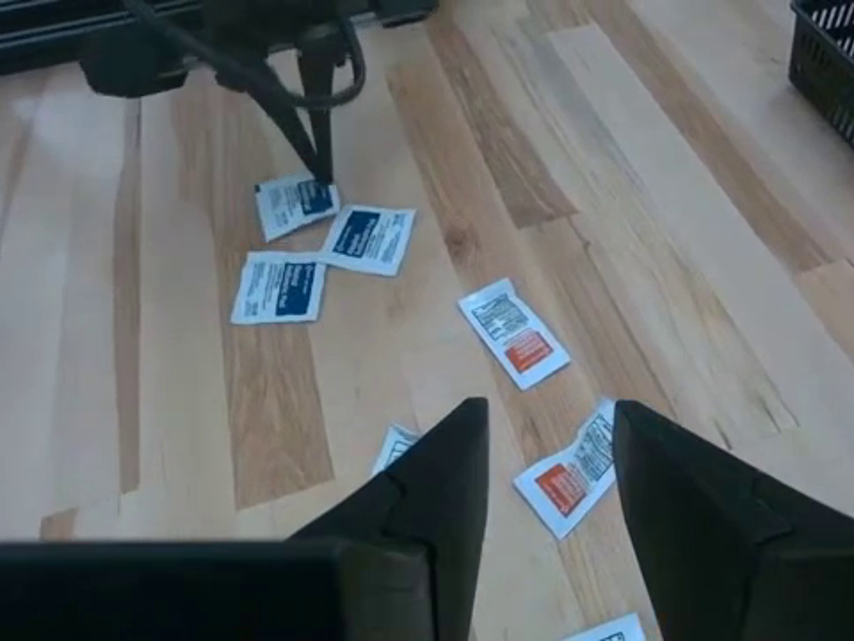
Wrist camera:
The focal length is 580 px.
What gripper opening do I need for the red-printed packet at column 525, row 348 in millimetres? Tell me briefly.
Around 31mm, I'd say.
How far away does the red-printed packet at column 525, row 348 sit from the point where this was shot in millimetres? Tell me briefly.
302mm or so.
